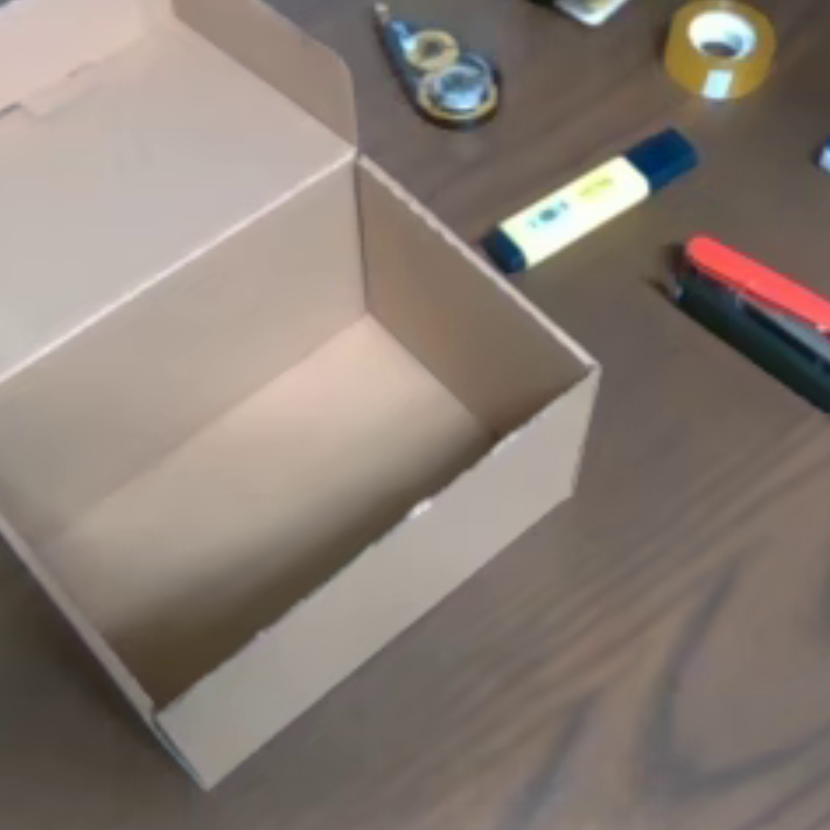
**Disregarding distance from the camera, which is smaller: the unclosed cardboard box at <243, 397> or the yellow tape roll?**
yellow tape roll

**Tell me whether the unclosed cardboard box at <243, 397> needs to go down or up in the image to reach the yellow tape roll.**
up

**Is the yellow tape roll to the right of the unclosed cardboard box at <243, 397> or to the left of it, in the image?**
right

